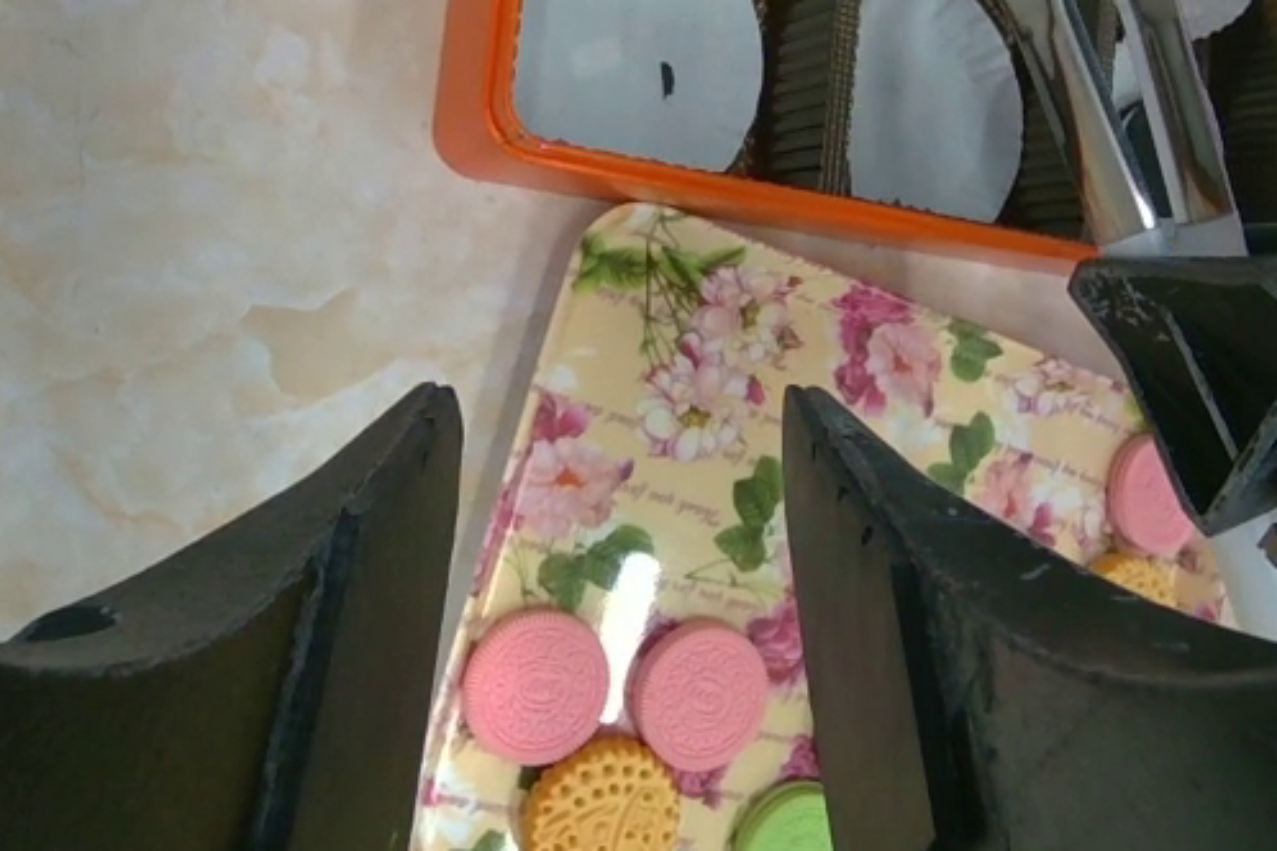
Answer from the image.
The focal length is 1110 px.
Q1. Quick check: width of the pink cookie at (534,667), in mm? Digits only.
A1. 44

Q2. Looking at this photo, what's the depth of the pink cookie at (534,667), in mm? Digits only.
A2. 320

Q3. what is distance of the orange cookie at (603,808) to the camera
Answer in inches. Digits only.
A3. 12.7

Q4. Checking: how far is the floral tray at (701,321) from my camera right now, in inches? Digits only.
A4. 13.8

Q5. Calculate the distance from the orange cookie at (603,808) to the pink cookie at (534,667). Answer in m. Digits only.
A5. 0.047

